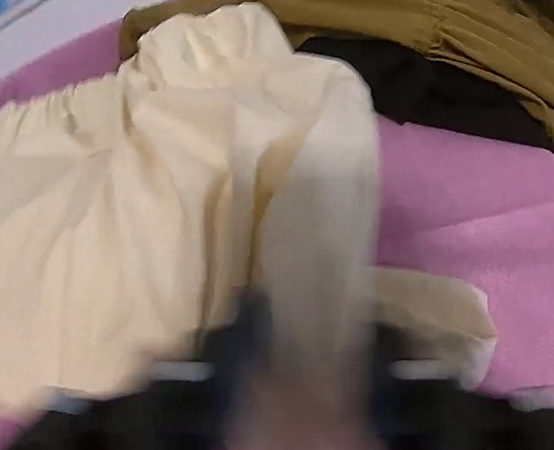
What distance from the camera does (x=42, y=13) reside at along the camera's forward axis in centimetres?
38.8

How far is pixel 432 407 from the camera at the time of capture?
7.0 centimetres

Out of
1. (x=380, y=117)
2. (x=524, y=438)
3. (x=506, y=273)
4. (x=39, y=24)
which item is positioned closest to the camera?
(x=524, y=438)

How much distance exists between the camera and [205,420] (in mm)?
76

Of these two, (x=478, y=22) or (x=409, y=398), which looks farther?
(x=478, y=22)

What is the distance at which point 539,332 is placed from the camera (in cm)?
12.0

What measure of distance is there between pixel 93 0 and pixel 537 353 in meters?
0.52

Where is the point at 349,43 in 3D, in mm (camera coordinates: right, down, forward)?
(39, -98, 197)

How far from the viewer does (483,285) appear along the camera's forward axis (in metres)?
0.14

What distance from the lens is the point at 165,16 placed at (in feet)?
0.95

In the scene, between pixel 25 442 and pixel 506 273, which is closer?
pixel 25 442

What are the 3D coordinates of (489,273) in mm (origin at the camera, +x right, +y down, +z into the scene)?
(86, 21, 144)

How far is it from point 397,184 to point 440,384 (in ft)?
0.40

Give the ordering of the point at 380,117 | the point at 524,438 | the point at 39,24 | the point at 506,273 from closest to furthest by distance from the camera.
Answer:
the point at 524,438
the point at 506,273
the point at 380,117
the point at 39,24

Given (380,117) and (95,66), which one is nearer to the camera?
(380,117)

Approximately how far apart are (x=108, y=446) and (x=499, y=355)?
0.414ft

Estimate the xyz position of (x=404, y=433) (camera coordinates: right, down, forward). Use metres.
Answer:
(0.025, 0.043, 0.070)

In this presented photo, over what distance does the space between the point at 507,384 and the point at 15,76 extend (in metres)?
0.62

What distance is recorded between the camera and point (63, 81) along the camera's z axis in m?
0.44

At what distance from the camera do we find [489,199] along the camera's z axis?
0.16 metres

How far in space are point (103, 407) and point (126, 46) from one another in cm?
36.9

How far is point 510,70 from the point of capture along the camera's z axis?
17.5 cm

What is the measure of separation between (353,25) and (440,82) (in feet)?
0.19
